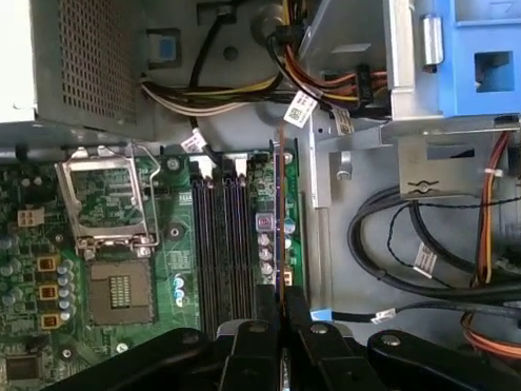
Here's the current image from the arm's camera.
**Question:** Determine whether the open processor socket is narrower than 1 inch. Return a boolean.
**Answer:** False

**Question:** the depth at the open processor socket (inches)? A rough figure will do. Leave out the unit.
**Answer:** 10

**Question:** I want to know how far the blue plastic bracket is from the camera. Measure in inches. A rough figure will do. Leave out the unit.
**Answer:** 5

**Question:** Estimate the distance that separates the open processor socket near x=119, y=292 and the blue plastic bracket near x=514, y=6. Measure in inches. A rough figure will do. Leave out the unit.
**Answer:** 10

